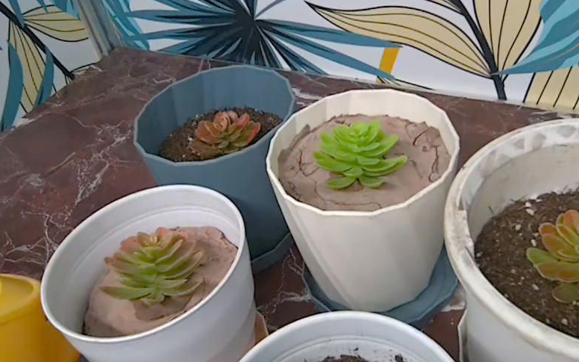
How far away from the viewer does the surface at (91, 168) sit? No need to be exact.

64 centimetres

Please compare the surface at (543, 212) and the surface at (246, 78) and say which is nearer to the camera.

The surface at (543, 212)

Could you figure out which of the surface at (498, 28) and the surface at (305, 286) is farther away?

The surface at (498, 28)

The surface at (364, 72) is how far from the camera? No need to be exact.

69 centimetres

